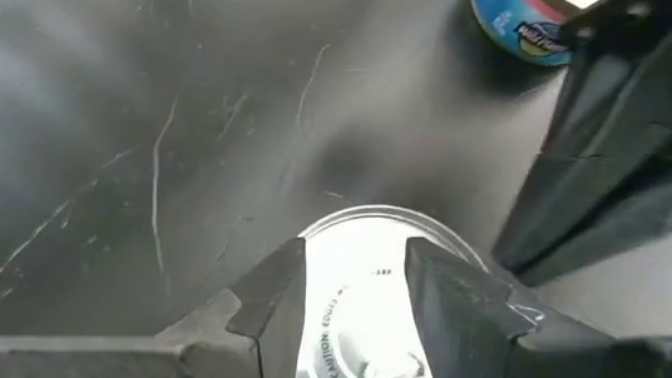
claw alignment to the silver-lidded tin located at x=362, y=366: Right: 0.5 centimetres, then down: 5.7 centimetres
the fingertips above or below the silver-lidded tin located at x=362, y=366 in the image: Above
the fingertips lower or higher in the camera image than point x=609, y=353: Higher
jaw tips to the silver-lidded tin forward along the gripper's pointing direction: 1.9 centimetres
